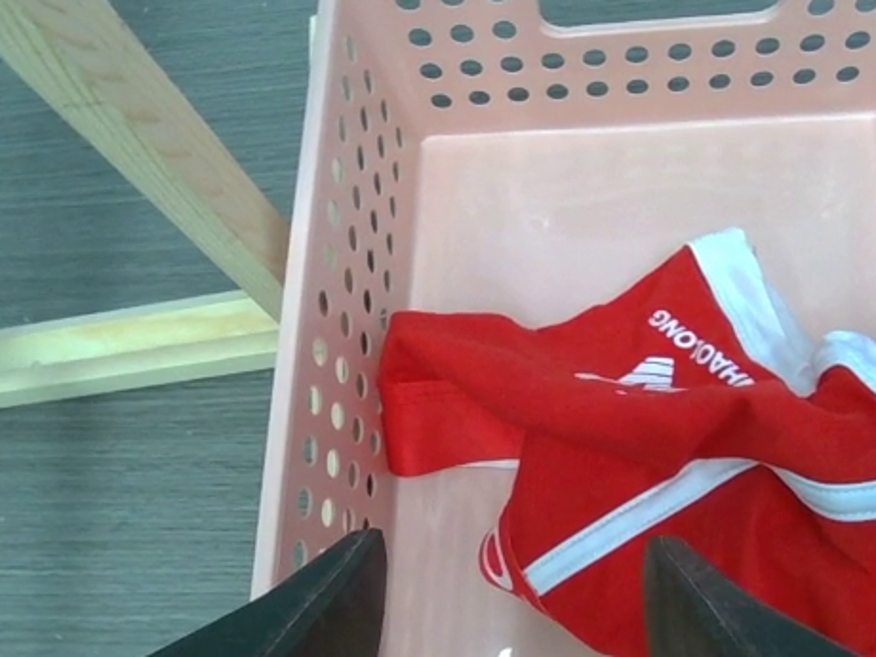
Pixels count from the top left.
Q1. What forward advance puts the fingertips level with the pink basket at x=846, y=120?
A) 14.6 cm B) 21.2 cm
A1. B)

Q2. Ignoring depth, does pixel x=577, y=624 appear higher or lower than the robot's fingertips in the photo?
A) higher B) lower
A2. B)

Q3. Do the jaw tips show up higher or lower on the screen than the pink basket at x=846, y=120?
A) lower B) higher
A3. A)

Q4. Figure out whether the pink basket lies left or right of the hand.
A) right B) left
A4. A)

